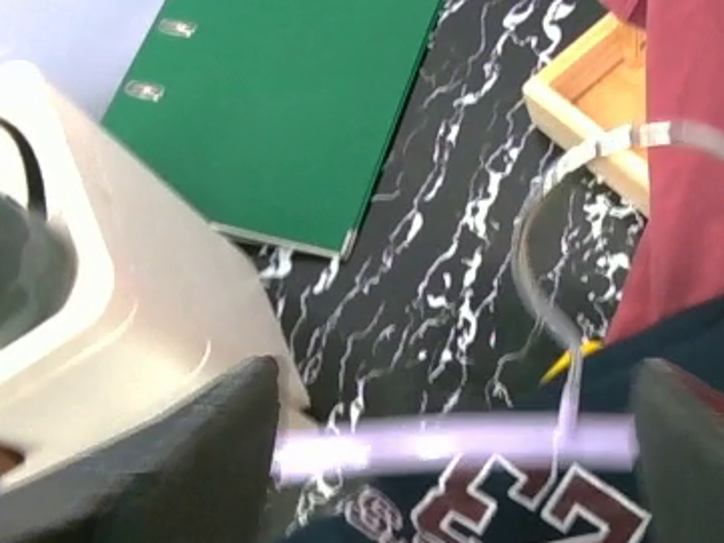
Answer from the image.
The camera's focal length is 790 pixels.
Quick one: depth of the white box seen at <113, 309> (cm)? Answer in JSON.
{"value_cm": 45.3}
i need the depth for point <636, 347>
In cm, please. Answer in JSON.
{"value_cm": 48.5}
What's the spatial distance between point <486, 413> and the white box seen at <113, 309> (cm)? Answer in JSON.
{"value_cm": 28.7}
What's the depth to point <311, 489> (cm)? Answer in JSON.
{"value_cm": 62.5}
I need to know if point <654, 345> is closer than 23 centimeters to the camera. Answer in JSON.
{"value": false}
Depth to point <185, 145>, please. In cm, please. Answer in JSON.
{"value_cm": 77.8}
